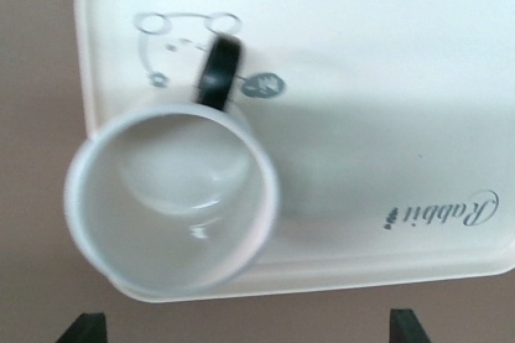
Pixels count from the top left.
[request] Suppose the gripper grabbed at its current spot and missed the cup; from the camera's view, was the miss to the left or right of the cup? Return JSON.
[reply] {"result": "right"}
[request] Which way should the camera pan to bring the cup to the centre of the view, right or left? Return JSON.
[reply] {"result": "left"}
